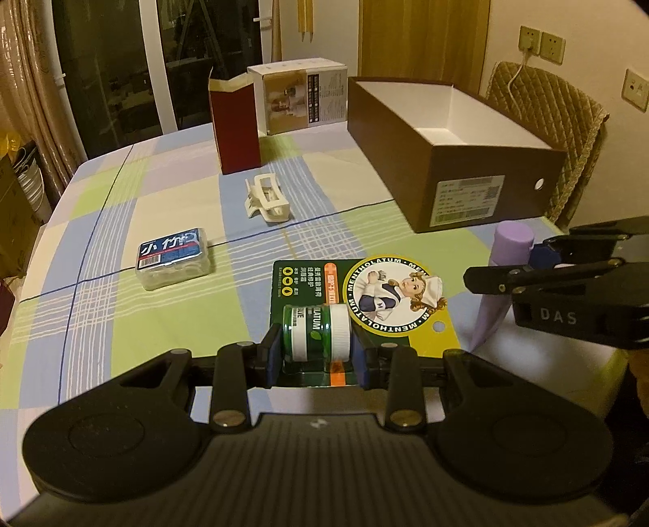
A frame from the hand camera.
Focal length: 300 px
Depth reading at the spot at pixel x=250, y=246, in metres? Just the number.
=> 0.344
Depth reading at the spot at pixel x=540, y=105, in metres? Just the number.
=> 0.605
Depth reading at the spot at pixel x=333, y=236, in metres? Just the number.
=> 0.354
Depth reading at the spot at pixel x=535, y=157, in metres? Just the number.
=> 0.296
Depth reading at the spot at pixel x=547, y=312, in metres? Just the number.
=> 0.113
